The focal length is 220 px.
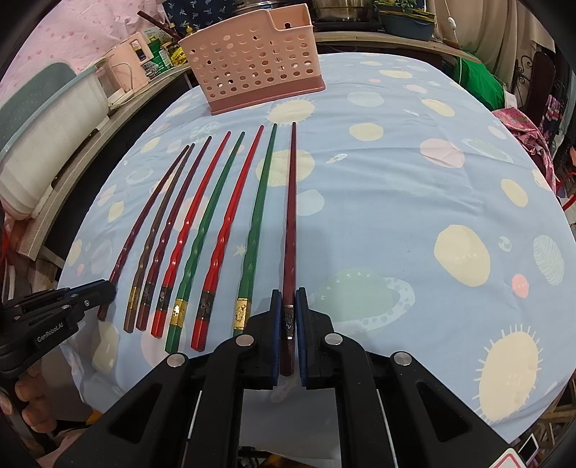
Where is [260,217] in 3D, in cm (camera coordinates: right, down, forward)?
(-2.2, -1.8, 16.6)

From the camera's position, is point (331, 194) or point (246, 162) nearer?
point (331, 194)

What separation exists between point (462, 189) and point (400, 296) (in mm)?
111

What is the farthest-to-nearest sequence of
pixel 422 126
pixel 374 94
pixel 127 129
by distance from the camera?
pixel 127 129, pixel 374 94, pixel 422 126

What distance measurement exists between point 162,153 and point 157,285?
0.745 feet

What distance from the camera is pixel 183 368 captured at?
2.39 inches

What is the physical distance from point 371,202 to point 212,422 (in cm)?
15.6

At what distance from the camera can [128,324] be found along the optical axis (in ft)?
0.465

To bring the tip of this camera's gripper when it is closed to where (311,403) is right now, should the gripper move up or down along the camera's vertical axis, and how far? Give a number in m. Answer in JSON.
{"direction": "down", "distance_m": 0.049}

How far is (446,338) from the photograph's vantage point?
0.095m

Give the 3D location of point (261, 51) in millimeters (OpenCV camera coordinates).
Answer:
(-38, -256, 217)

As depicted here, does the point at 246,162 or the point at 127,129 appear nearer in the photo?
the point at 246,162

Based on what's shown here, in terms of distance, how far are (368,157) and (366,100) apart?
123mm

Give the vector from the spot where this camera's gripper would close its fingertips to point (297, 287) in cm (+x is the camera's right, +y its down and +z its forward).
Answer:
(0.3, -0.9, 0.4)

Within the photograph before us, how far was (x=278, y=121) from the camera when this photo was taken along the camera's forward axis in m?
0.240

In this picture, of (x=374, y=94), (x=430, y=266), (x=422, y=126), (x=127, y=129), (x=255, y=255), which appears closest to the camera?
(x=430, y=266)

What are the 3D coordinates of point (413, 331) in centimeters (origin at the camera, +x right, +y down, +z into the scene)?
(6.9, 4.9, 10.3)

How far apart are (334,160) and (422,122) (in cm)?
12.7

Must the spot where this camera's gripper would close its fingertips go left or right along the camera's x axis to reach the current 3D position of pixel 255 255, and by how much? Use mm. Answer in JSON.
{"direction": "left", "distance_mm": 24}

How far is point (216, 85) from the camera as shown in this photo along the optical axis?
0.262 metres

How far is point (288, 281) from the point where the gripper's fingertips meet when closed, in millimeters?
14

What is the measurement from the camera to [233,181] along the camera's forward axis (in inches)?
7.81

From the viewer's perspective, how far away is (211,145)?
0.248m

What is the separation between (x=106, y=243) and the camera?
0.675 ft

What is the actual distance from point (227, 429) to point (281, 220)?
13.8 cm

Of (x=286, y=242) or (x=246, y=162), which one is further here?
(x=246, y=162)

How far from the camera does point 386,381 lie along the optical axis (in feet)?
0.205
